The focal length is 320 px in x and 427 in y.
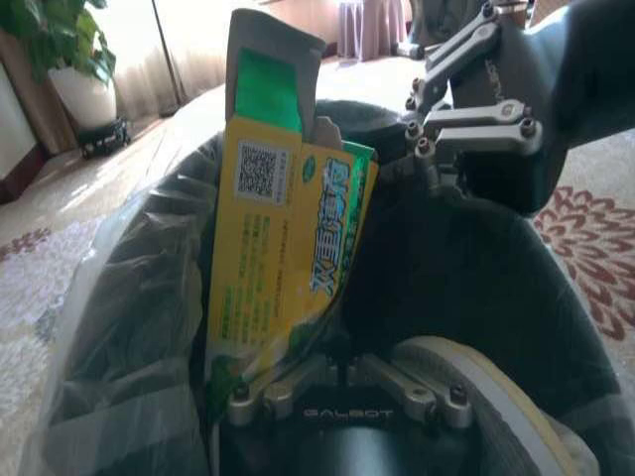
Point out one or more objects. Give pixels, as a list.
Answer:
- carton [288, 228]
- bin [476, 279]

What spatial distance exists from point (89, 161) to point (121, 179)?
0.518m

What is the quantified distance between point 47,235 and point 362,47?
2.433m

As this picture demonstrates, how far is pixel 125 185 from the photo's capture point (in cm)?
166.6

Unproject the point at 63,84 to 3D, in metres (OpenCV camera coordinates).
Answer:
(-1.518, -0.699, 1.886)

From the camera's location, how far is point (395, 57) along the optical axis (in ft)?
9.073

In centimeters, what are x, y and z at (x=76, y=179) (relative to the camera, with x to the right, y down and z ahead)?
(-140.2, -27.1, 184.0)

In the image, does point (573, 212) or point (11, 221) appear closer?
point (573, 212)

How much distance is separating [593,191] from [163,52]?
110.34 inches

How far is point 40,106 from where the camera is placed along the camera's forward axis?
216.4 cm

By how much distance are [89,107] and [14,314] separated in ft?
4.295

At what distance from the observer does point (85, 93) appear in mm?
1932

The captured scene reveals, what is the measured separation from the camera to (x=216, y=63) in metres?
2.730

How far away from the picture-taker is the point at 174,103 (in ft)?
8.684

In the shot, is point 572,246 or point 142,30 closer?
point 572,246

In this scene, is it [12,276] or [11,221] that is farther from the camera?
[11,221]

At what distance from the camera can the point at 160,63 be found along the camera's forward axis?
256.1 centimetres

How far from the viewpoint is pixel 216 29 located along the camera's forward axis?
265.3 cm
